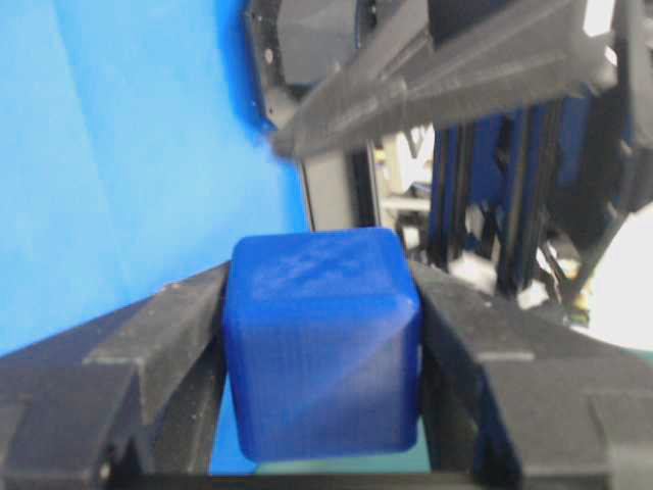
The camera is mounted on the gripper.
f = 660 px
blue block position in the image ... (x=321, y=342)
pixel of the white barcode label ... no white barcode label in view
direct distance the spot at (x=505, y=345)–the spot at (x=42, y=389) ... 6.3 centimetres
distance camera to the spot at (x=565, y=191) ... 23.2 centimetres
